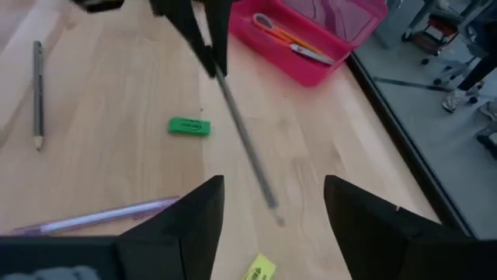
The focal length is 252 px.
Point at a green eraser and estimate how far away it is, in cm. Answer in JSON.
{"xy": [189, 126], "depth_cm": 29.8}
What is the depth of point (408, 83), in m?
2.357
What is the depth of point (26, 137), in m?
0.245
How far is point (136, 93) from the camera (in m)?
0.316
